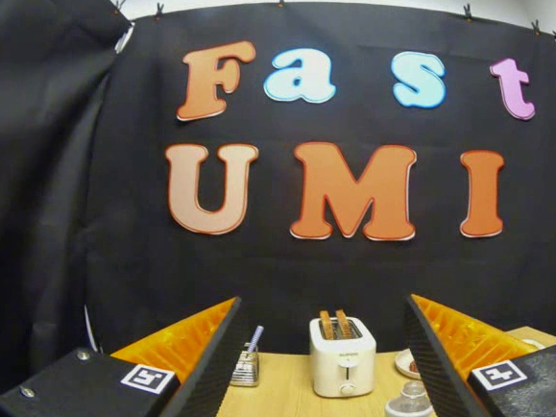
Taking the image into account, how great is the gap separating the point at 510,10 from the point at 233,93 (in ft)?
9.061

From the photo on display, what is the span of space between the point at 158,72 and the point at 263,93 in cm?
41.0

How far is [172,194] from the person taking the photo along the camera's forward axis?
0.878m

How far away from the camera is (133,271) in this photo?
85.2 cm

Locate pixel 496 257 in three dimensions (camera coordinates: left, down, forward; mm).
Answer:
(-636, 194, 764)

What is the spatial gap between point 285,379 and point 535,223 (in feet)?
2.950

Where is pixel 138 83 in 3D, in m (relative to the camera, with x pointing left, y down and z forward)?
(0.494, -0.463, 0.921)

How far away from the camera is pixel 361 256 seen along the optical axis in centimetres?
79.1

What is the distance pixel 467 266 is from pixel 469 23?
110.0 centimetres

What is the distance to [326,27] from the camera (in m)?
0.927

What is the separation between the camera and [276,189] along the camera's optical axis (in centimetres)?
83.4

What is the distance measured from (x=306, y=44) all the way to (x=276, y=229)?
0.695 m

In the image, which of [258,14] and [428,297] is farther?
[258,14]

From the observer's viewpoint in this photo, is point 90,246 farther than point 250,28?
No

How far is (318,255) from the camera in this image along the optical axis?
31.64 inches

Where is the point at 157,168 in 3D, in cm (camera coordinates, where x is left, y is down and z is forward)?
(36.9, -12.7, 89.8)

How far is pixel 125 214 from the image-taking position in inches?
33.89

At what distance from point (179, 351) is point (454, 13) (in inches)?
58.20

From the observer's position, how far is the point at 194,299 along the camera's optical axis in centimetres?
85.3

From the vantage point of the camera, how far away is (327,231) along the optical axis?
0.803 m
